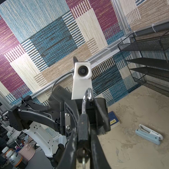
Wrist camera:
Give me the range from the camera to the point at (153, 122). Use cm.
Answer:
49.6 cm
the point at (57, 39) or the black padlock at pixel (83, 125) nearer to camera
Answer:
the black padlock at pixel (83, 125)
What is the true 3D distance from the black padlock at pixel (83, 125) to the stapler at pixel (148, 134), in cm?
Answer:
48.7 cm
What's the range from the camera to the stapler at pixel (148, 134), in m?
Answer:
0.440 m
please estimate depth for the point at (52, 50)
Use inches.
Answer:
26.6 in
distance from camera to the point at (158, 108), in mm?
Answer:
543 mm
